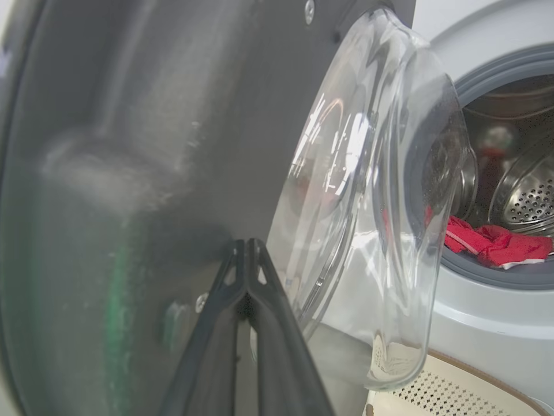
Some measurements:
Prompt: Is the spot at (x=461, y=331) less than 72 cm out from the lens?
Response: Yep

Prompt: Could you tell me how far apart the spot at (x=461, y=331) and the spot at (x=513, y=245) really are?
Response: About 17.0 cm

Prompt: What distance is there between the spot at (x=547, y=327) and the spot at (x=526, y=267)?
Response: About 9.8 cm

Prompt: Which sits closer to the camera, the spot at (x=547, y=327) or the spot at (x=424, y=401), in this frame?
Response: The spot at (x=547, y=327)

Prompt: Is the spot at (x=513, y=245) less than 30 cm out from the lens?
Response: Nope

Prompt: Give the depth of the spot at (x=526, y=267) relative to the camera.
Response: About 46.2 cm

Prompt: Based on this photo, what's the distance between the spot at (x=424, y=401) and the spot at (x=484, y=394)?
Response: About 11.0 cm

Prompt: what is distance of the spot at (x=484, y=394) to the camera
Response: About 51.2 cm

